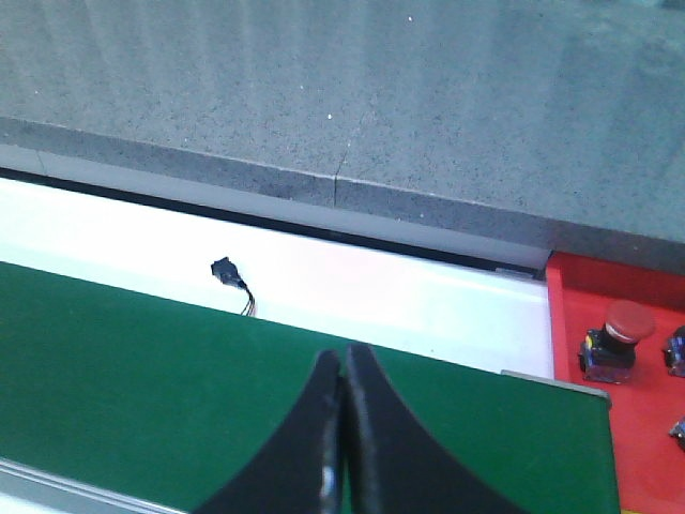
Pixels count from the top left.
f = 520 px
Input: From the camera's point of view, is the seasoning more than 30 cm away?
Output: not found
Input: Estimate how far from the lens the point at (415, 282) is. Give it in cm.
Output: 53.7
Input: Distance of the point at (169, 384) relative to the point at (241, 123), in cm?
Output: 30.1
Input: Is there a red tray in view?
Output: yep
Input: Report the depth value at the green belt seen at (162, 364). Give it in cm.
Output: 37.9
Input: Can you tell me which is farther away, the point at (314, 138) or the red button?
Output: point at (314, 138)
